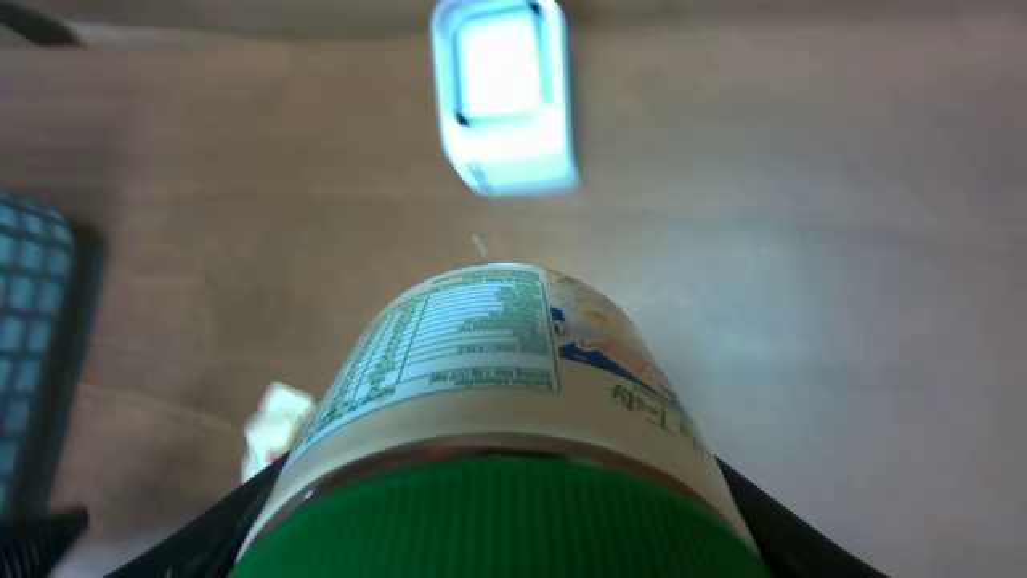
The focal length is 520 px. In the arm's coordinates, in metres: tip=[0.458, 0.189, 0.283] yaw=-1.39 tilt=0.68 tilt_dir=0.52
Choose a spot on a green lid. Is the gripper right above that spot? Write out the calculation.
Green lid: at (478, 516)
Spot straight below the gripper: (507, 478)
Error right in the image ~ 0.009 m (measured parallel to the ground, though from here the point appears left of the landing spot)
Error up in the image ~ 0.002 m
Image right, in the arm's axes = (cos(yaw), sin(yaw)) = (cos(-1.39), sin(-1.39)) = (0.180, -0.984)
Image up, in the arm's axes = (-sin(yaw), cos(yaw)) = (0.984, 0.180)
Move = error right * image right + error up * image up = 0.009 * (0.180, -0.984) + 0.002 * (0.984, 0.180) = (0.004, -0.008) m
Target = tip + move = (0.458, 0.189) + (0.004, -0.008) = (0.462, 0.181) m
Length of the move = sqrt(0.004**2 + (-0.008)**2) = 0.009 m
Lined up (within 0.02 m)? 0.009 < 0.02, so yes
